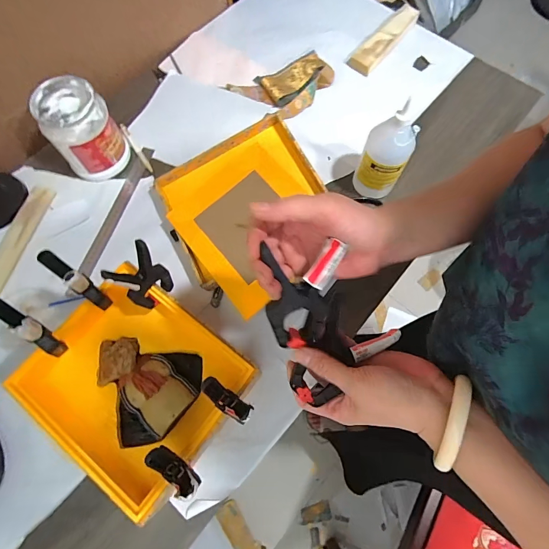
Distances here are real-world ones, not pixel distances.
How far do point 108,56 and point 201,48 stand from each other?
0.823 ft

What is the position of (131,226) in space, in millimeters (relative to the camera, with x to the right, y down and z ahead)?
(-267, -89, 643)

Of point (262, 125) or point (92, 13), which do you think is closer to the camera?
point (262, 125)

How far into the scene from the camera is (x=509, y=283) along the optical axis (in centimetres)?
24.3

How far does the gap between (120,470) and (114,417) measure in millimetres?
71

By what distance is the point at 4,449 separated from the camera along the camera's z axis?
1.740 feet

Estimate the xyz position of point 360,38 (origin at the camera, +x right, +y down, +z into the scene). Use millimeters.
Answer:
(220, -603, 882)

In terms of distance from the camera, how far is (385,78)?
936 mm

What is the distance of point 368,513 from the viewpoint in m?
1.132

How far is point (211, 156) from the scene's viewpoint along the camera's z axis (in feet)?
2.075

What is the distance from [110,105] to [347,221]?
953mm

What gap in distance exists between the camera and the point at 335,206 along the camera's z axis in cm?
27.0

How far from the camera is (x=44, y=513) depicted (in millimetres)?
489

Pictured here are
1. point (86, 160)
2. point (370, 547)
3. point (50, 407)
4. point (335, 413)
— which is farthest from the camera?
point (370, 547)

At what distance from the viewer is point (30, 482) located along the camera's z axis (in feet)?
1.679

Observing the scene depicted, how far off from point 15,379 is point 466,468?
0.526 metres

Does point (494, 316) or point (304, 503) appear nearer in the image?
point (494, 316)

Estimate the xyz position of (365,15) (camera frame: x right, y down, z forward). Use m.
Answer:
(0.235, -0.672, 0.892)

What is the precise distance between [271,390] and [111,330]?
0.261m

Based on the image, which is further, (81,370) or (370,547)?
(370,547)

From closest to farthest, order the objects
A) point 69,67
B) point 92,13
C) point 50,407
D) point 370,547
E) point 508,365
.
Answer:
1. point 508,365
2. point 50,407
3. point 92,13
4. point 69,67
5. point 370,547

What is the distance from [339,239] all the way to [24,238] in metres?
0.635

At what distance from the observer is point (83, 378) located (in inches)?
19.05
